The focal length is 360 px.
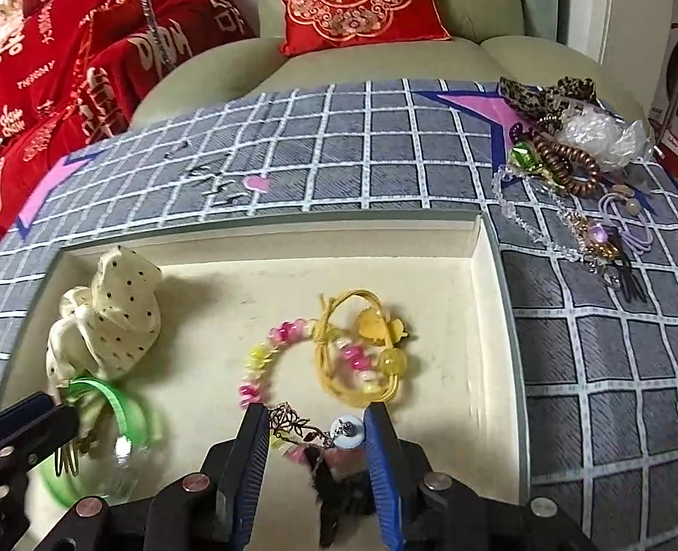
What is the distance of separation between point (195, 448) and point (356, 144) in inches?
9.61

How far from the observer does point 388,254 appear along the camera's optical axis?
7.95 inches

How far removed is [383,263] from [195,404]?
126 millimetres

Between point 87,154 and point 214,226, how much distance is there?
1.227ft

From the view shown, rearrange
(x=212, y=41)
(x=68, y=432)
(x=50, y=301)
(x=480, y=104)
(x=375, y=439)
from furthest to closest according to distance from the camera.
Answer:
(x=212, y=41), (x=480, y=104), (x=50, y=301), (x=68, y=432), (x=375, y=439)

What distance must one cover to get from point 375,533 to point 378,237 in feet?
0.47

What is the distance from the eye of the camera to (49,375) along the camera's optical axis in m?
0.15

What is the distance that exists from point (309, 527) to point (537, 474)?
0.10 m

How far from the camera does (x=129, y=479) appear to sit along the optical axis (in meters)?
0.14

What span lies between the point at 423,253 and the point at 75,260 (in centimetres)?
24.7

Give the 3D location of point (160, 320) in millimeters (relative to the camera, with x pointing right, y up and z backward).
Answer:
(-102, -24, -188)

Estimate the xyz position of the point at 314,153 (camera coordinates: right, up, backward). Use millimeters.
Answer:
(-19, 98, -279)

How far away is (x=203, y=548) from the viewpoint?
0.06 m

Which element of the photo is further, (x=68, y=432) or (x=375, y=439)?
(x=68, y=432)

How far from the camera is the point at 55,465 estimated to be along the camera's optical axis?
0.13m

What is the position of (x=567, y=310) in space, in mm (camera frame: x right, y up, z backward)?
(126, -15, -170)

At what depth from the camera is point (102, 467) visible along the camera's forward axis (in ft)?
0.47

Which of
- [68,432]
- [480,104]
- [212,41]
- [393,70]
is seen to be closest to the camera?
[68,432]

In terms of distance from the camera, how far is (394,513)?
0.07 m

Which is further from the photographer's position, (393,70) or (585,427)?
(393,70)

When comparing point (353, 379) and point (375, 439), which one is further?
point (353, 379)

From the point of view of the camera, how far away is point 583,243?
0.19 metres

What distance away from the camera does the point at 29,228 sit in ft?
1.04
